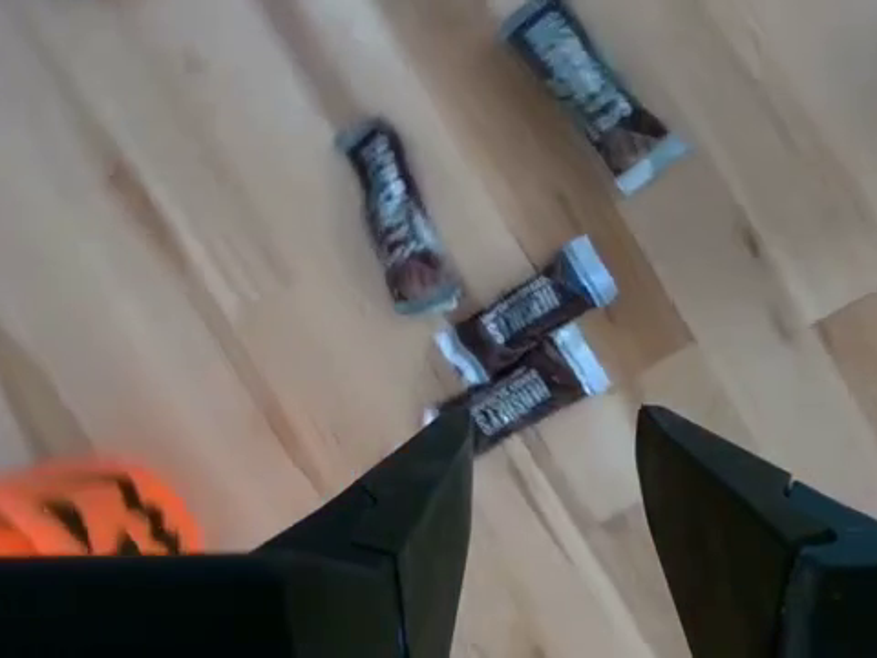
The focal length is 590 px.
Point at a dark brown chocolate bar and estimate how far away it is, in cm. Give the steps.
Location: (417, 267)
Endpoints: (363, 122), (433, 310)
Span in the image = √((433 − 363)² + (310 − 122)²) = 201 px
True span ≈ 8.6 cm
Depth = focal length × true span ÷ span in the image = 590 × 8.6 ÷ 201 = 25.2 cm
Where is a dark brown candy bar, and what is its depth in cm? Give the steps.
Location: (572, 289)
Endpoints: (450, 361), (604, 263)
Span in the image = √((604 − 450)² + (361 − 263)²) = 183 px
True span ≈ 7.7 cm
Depth = focal length × true span ÷ span in the image = 590 × 7.7 ÷ 183 = 24.8 cm
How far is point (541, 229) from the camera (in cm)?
25.5
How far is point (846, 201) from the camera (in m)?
0.243
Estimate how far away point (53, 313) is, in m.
0.278
